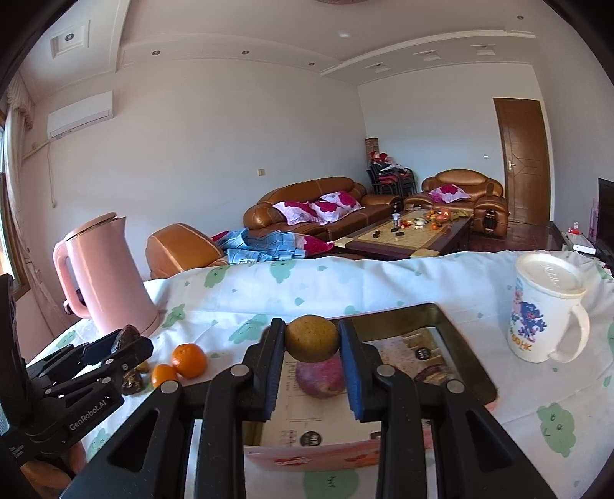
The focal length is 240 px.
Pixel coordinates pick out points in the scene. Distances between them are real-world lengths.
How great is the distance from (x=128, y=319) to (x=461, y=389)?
0.452 meters

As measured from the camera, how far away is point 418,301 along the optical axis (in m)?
0.279

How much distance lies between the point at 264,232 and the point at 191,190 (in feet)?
3.290

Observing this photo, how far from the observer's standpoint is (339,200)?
2.951 metres

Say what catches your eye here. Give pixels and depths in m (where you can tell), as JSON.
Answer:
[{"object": "lid", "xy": [550, 272]}, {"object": "yellow-brown round fruit", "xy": [313, 338], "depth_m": 0.108}]

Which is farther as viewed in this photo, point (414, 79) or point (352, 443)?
point (414, 79)

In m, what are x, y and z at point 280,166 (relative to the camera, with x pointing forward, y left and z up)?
(2.976, 0.394, 1.322)

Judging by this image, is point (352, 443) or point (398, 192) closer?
point (352, 443)

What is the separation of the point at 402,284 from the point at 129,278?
444mm

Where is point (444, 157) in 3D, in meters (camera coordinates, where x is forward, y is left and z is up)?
(3.252, -2.315, 1.828)

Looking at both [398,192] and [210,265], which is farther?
[398,192]

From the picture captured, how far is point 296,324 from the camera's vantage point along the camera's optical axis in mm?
114

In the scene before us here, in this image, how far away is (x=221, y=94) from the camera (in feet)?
7.260

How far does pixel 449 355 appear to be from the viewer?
8.18 inches

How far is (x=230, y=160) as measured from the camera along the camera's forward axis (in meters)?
2.505

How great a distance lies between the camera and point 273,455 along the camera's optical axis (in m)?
0.120

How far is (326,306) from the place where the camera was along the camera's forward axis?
0.325 m

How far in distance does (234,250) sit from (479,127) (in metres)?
4.077
